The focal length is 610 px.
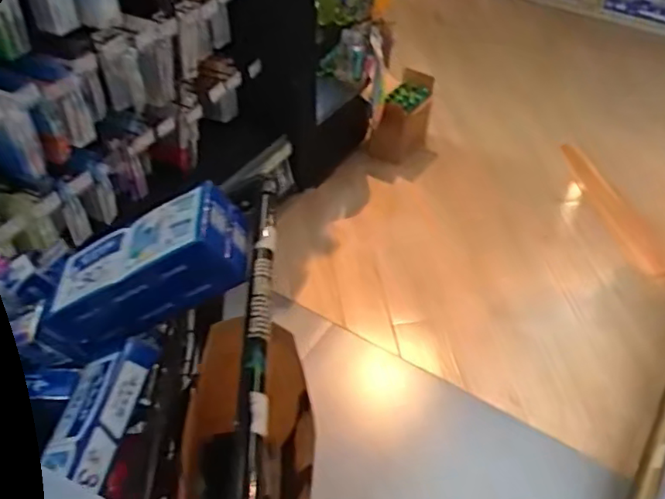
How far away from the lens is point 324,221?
237.3 cm

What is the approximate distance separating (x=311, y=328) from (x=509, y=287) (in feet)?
2.35

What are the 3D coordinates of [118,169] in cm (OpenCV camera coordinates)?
(-64.5, -24.2, 183.6)

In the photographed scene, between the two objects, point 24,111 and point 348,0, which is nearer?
point 24,111

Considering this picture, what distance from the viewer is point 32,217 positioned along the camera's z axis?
1.60 meters

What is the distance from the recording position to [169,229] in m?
0.68

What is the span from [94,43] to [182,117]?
0.40 metres

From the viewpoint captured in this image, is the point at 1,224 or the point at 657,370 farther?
the point at 657,370

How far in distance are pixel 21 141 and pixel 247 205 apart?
0.95m

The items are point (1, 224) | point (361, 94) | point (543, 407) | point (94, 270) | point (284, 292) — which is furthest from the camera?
point (361, 94)

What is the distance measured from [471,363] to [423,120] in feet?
3.97

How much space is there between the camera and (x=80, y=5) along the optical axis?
1.51 m

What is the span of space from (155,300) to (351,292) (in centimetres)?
155.6

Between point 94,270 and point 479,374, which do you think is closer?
point 94,270

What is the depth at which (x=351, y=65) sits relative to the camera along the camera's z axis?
7.810 feet

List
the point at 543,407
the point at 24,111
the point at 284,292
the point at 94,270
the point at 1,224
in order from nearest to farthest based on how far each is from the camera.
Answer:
the point at 94,270, the point at 24,111, the point at 1,224, the point at 543,407, the point at 284,292

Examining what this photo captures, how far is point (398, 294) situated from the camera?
2.23m

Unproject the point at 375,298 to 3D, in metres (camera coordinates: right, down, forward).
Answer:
(0.159, 0.180, 2.222)

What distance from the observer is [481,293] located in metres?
2.18

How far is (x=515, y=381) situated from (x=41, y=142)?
1.60 meters

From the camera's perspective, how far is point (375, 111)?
106.19 inches

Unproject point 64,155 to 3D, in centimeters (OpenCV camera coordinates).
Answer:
(-72.9, -25.6, 165.5)

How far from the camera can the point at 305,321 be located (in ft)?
6.79
